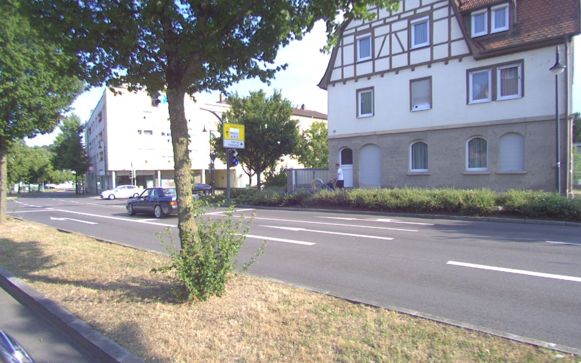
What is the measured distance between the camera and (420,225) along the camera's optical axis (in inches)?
451

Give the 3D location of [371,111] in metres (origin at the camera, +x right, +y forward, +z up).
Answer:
(4.48, 18.99, 3.78)

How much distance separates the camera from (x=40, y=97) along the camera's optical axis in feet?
34.7

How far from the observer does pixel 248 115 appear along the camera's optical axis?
2532 centimetres

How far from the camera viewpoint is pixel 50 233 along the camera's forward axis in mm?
9939

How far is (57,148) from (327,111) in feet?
208

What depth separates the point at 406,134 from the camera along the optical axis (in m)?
17.4

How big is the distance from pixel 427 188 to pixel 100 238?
14.1 metres

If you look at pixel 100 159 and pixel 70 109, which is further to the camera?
pixel 100 159

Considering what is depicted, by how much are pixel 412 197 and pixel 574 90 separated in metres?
7.17

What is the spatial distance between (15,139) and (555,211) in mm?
17224

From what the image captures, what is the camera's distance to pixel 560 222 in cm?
1074

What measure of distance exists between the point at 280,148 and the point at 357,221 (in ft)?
47.4

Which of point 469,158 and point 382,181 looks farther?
point 382,181

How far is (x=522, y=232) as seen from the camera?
9618 mm

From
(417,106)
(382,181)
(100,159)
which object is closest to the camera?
(417,106)

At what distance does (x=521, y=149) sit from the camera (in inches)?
576

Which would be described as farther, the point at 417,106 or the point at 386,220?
the point at 417,106

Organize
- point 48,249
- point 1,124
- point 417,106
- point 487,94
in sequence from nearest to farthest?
point 48,249 → point 1,124 → point 487,94 → point 417,106

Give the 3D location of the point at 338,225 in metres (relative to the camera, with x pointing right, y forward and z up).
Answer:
(1.66, 11.83, -1.48)

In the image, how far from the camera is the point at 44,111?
12.5 metres

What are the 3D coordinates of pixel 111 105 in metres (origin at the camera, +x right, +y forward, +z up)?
(-21.85, 41.16, 9.01)

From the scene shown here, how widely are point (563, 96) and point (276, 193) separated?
13287 mm
